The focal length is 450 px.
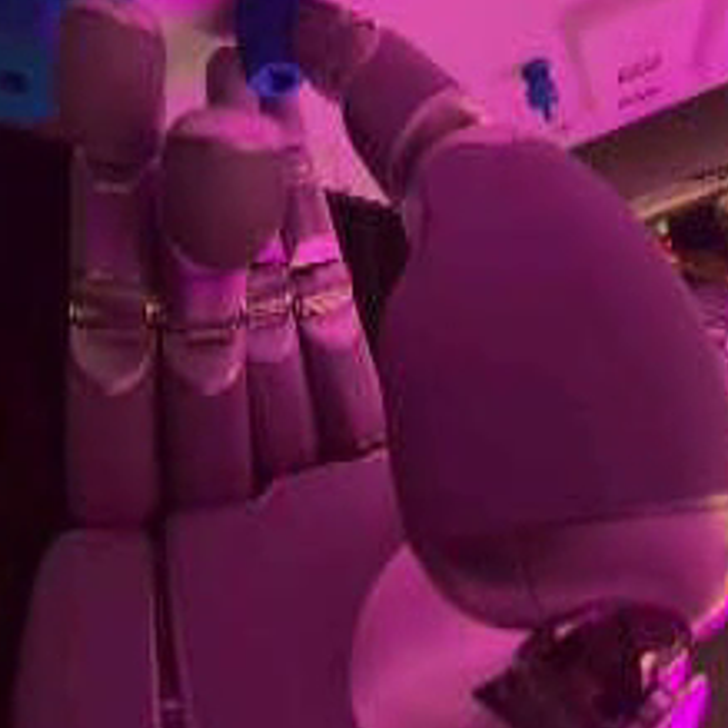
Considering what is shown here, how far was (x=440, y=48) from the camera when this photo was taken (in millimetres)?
137

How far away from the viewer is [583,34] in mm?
130

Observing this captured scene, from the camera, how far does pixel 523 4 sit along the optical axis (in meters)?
0.12

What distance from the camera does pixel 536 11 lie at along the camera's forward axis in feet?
0.40

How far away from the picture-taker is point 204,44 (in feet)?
0.38

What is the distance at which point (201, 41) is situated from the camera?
113 millimetres

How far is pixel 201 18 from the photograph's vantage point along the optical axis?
4.07 inches

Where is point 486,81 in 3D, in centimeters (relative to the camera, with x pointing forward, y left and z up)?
(16.7, -5.3, 9.5)

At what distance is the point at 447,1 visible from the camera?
11.1 cm

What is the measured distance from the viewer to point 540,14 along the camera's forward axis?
12.5cm

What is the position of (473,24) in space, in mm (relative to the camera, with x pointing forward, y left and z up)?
(126, -37, 89)

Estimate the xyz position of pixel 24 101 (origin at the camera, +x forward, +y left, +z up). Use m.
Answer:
(0.087, 0.089, 0.047)
